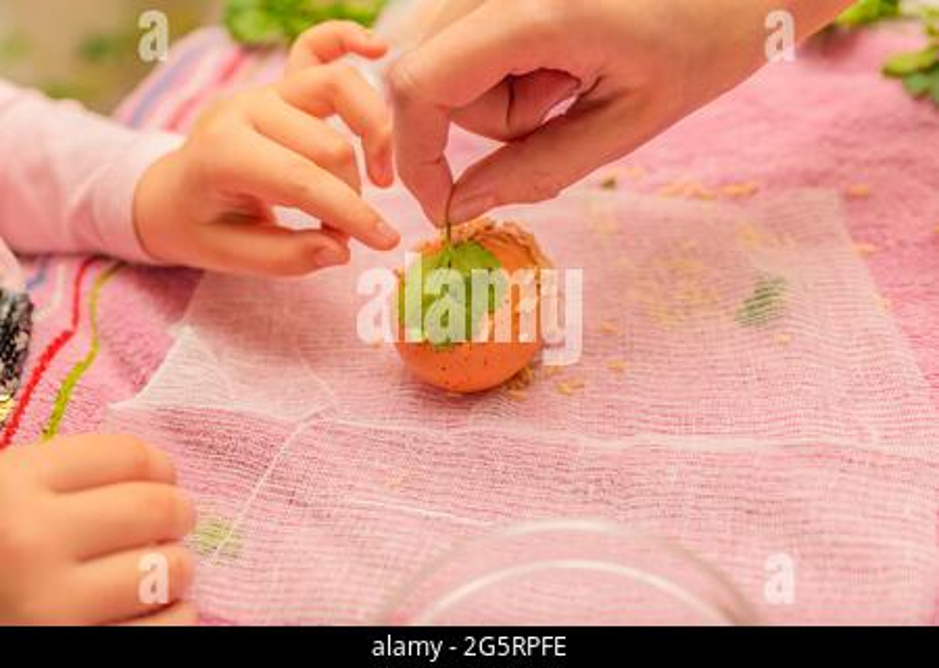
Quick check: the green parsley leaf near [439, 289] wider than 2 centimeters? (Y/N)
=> Y
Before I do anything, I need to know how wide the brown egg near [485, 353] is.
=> 4.0 centimeters
